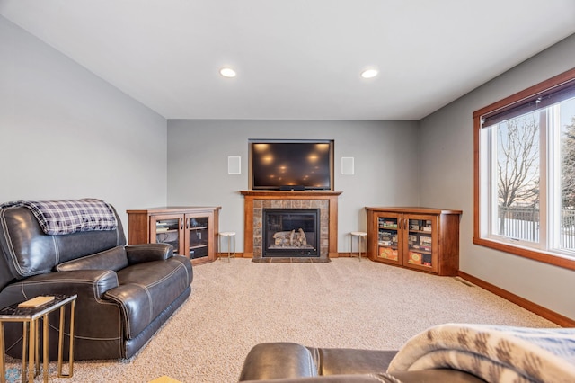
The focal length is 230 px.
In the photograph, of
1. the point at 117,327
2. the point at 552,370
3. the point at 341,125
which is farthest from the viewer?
the point at 341,125

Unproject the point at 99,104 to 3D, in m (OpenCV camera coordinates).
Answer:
(-2.19, -1.01, 2.63)

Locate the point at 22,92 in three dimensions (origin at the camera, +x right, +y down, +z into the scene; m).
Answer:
(-2.22, -0.83, 1.89)

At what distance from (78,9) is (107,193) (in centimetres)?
187

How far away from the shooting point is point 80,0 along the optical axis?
1.58 metres

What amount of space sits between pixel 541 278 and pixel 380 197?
2.23m

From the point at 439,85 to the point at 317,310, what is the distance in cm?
297

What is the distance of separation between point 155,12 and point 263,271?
306 centimetres

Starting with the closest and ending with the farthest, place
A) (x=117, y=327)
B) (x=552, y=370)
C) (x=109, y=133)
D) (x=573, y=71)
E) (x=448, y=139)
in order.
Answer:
(x=552, y=370) < (x=117, y=327) < (x=573, y=71) < (x=109, y=133) < (x=448, y=139)

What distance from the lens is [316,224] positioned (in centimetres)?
402

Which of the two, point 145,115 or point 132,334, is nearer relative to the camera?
point 132,334

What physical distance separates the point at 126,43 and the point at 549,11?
3390mm

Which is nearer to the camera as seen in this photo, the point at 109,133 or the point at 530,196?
the point at 530,196

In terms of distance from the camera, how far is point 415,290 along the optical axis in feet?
8.73

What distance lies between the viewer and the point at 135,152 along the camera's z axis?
10.7ft

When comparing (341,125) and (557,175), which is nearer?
(557,175)

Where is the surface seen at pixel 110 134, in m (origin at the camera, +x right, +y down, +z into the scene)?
(-2.19, -0.71, 2.81)

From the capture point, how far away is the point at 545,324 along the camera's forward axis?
2.01 m

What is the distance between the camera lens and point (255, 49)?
209 centimetres

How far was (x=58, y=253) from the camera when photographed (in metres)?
1.75

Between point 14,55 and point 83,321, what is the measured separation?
7.16ft

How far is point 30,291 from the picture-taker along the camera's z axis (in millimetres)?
1464

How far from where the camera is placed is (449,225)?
125 inches
